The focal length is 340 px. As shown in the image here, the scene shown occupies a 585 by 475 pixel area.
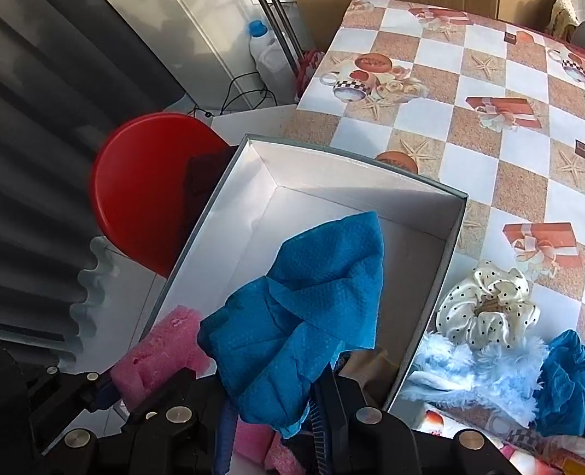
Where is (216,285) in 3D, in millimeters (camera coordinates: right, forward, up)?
(-79, 341, -50)

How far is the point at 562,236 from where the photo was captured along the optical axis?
0.911ft

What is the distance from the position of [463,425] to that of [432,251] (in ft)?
0.55

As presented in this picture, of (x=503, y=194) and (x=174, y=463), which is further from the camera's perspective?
(x=503, y=194)

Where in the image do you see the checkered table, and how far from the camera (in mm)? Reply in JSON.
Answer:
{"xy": [518, 71], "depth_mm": 352}

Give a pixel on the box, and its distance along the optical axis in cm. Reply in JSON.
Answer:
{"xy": [343, 170], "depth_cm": 29.2}

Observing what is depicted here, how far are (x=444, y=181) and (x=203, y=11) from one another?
88.3 cm

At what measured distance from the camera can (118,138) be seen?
21.49 inches

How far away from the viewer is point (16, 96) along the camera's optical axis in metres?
0.65

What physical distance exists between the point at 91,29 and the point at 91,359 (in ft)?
3.81

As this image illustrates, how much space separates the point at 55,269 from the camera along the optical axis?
0.93 meters

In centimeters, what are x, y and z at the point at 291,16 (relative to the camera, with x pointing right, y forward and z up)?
(0.5, 97.3, 75.6)

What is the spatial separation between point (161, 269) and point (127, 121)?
0.67m

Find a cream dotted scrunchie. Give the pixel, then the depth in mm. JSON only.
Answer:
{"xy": [485, 309], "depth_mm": 269}

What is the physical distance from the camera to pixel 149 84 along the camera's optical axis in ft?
3.43

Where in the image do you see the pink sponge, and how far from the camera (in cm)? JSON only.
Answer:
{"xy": [162, 350], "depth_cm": 17.2}

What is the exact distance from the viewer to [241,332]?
10.0 centimetres

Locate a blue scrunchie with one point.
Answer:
(567, 377)

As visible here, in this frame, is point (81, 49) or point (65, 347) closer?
point (81, 49)

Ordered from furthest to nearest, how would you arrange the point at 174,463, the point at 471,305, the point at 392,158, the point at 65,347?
the point at 65,347, the point at 392,158, the point at 471,305, the point at 174,463

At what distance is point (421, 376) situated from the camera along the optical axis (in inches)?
9.51

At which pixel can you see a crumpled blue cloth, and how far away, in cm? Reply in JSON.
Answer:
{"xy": [304, 312], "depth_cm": 10.0}

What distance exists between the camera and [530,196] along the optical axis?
0.30 metres
